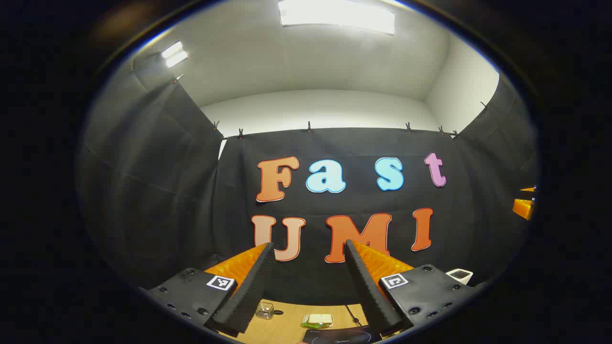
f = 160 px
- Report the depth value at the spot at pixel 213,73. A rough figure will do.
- Roughly 68 inches
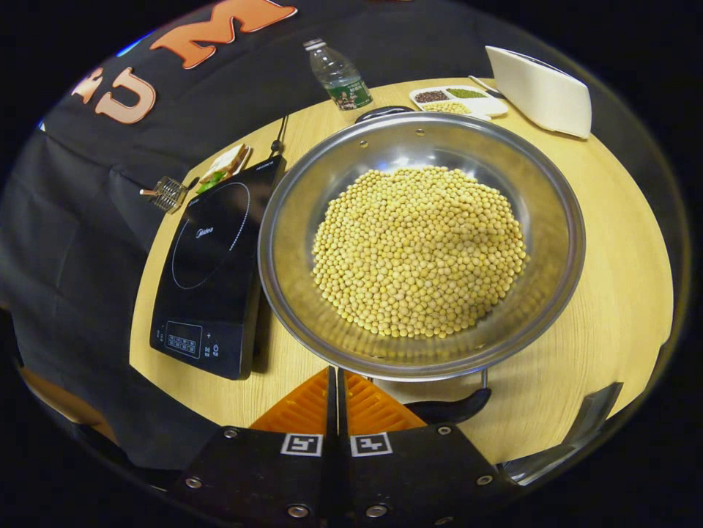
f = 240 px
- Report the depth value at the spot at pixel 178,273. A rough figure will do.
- Roughly 11 inches
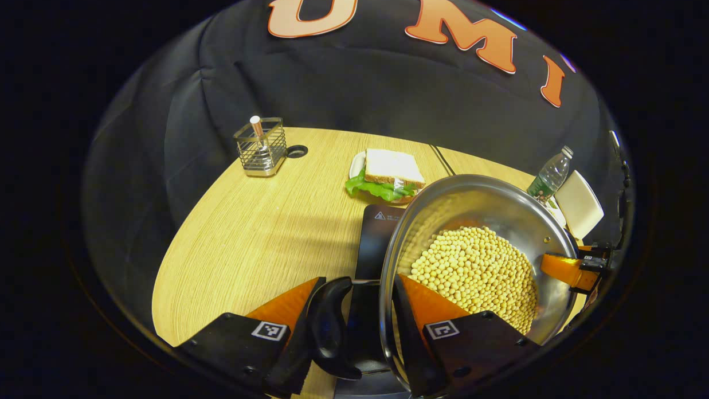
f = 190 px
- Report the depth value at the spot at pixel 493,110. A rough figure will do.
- Roughly 14 inches
